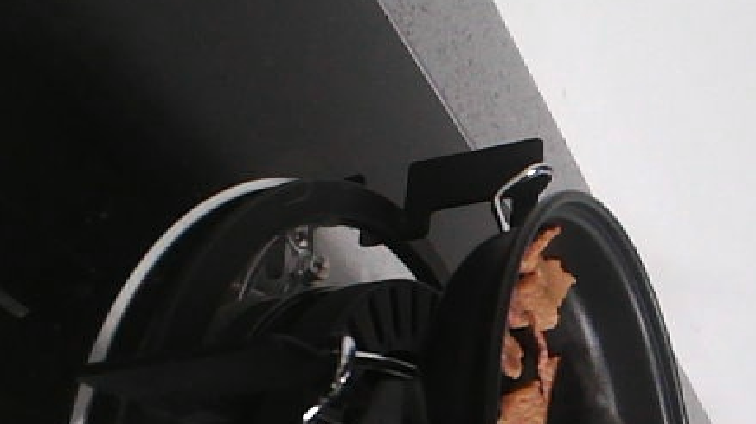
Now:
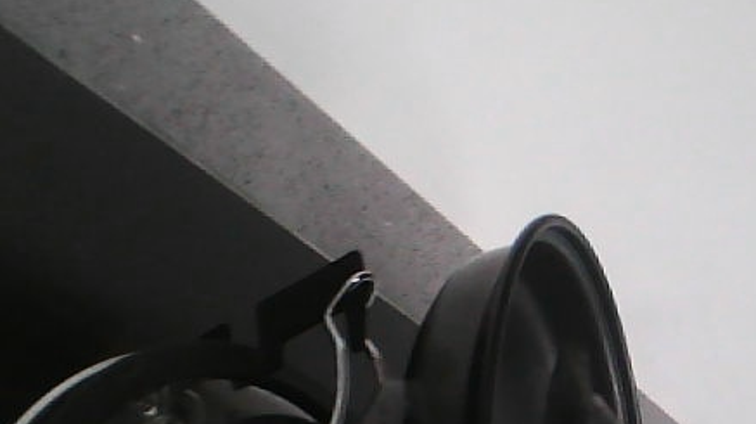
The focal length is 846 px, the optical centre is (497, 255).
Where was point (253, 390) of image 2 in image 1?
[383, 250]
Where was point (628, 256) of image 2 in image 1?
[723, 221]
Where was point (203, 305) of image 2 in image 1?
[353, 148]
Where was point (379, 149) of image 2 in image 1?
[522, 39]
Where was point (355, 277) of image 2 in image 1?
[532, 168]
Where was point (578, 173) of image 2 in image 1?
[711, 123]
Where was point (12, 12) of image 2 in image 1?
out of view
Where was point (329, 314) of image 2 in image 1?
[498, 196]
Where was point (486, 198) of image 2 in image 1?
[609, 121]
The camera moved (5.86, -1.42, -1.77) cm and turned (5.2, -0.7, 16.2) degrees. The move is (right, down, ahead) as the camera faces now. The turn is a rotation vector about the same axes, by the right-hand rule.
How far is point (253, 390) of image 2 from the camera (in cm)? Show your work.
Same point in image 1: (383, 250)
Lens distortion: small
Corrected for the turn = (383, 250) rotated by (-5.2, 0.7, -16.2) degrees = (407, 357)
Parallax in x = 407 - 253 = 154 px
Pixels from centre = 407 - 497 = -90 px
Depth = (focal length × move right - pixels from centre × move ahead) / parallax = (846 × 5.86 - (-90) × (-1.77)) / 154 = (4957.56 - 159.3) / 154 = 4798.26 / 154 = 31.2 cm
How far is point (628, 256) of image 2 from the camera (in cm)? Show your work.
Same point in image 1: (723, 221)
Lens distortion: small
Corrected for the turn = (723, 221) rotated by (-5.2, 0.7, -16.2) degrees = (726, 234)
Parallax in x = 726 - 628 = 98 px
Pixels from centre = 726 - 497 = 229 px
Depth = (focal length × move right - pixels from centre × move ahead) / parallax = (846 × 5.86 - 229 × (-1.77)) / 98 = (4957.56 - (-405.33)) / 98 = 5362.89 / 98 = 54.7 cm
